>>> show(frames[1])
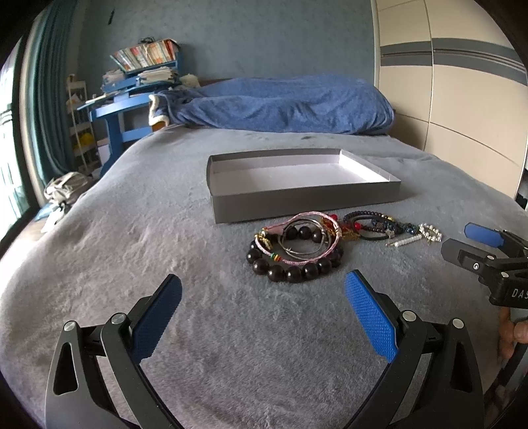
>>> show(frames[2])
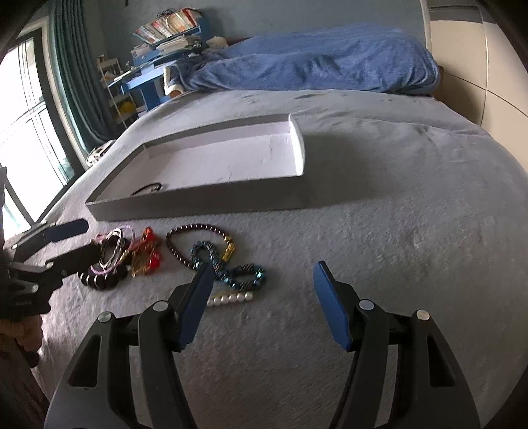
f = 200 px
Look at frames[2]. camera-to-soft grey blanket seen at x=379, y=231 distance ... 151 millimetres.
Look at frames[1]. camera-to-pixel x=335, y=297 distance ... 145 millimetres.
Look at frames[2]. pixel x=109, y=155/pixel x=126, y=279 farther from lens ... Pixel x=109, y=155.
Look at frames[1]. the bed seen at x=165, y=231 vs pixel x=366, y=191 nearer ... The bed seen at x=165, y=231.
